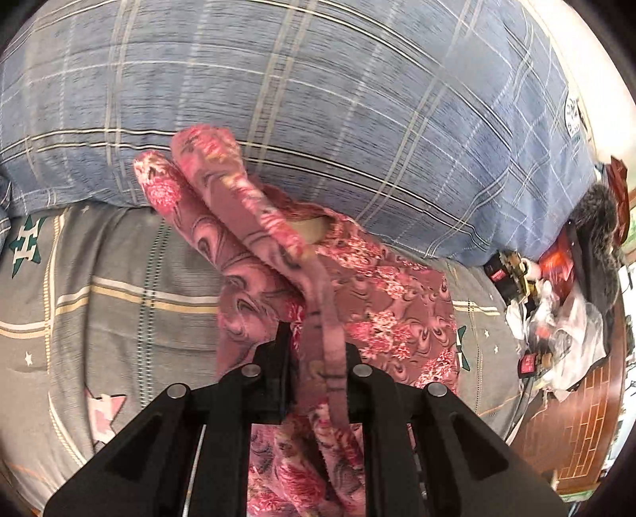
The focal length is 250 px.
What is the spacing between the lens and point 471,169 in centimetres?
24.2

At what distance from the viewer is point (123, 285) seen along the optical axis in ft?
0.586

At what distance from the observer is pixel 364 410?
0.063 metres

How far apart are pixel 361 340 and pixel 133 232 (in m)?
0.255

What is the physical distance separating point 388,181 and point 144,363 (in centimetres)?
29.9

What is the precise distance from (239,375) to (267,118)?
196 millimetres

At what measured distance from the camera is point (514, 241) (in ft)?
1.233

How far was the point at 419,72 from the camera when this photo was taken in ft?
0.528

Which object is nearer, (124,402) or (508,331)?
(124,402)

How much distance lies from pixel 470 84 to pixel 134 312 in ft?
1.303

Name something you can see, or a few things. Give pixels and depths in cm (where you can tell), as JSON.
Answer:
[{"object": "cluttered wooden bedside stand", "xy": [575, 429]}, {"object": "blue plaid quilt", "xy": [318, 99], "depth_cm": 17.8}, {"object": "sleeves", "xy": [190, 175]}, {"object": "grey patterned bed sheet", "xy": [119, 302], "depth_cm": 17.0}, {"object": "small pink floral garment", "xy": [373, 302], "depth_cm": 24.5}]

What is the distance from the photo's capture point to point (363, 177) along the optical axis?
24.4 centimetres

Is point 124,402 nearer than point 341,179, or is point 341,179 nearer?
point 124,402

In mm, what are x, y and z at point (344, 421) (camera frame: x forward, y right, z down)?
(65, 12, 51)

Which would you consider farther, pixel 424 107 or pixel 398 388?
pixel 424 107

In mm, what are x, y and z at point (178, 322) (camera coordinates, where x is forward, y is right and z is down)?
(187, -112, 54)

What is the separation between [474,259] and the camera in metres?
0.395

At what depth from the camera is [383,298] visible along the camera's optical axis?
0.250 metres
